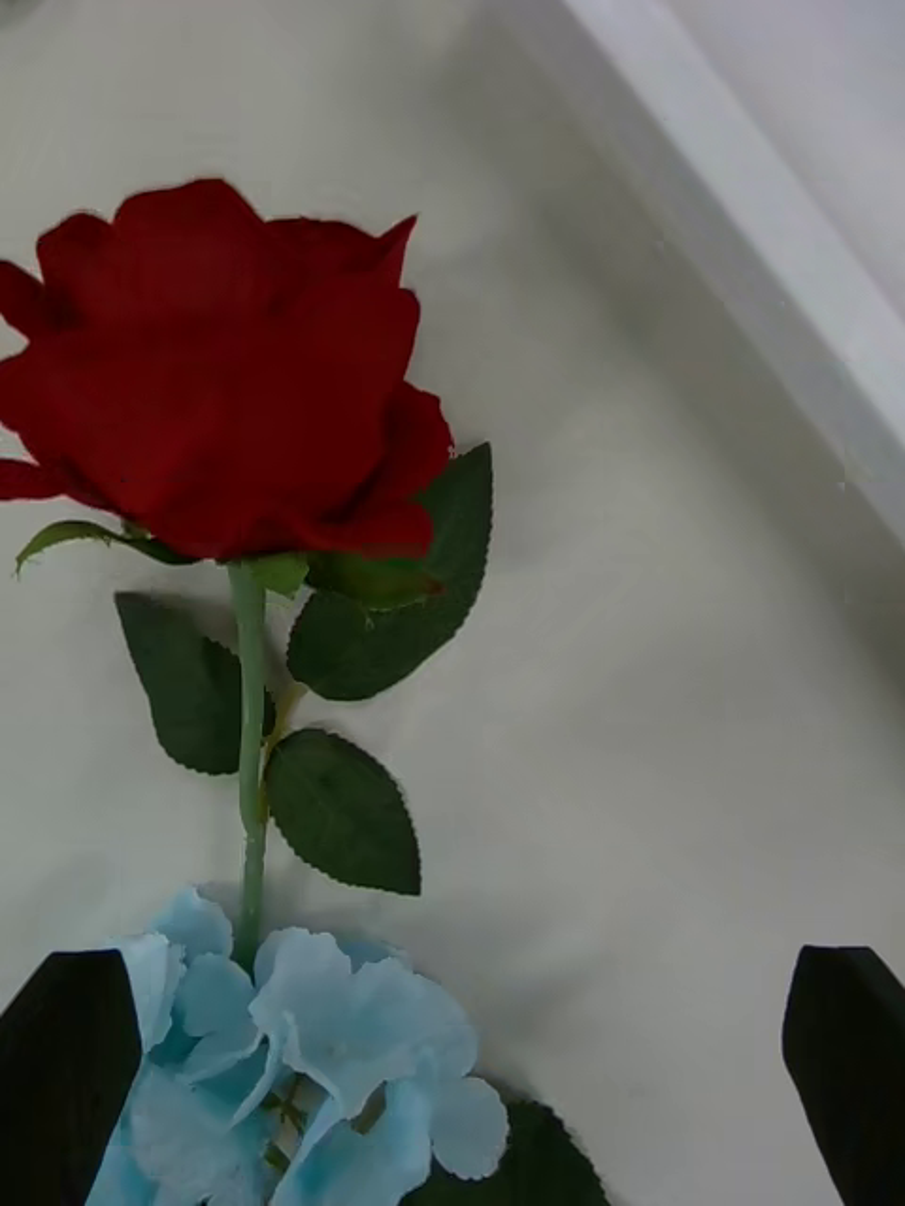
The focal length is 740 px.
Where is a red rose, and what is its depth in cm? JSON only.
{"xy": [198, 370], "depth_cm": 11.5}
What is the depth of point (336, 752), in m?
0.202
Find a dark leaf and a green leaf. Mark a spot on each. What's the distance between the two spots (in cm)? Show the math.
Dark leaf: pixel (193, 692), depth ≈ 19.0 cm
Green leaf: pixel (334, 805), depth ≈ 20.3 cm
Difference across the image ≈ 4.7 cm
Depth difference = 20.3 - 19.0 = 1.3 cm
Total distance = √(difference across the image² + depth difference²) = √(4.7² + 1.3²) = 4.9 cm
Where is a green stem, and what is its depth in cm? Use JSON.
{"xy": [244, 600], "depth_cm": 16.5}
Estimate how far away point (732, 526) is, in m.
0.181
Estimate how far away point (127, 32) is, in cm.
16.5
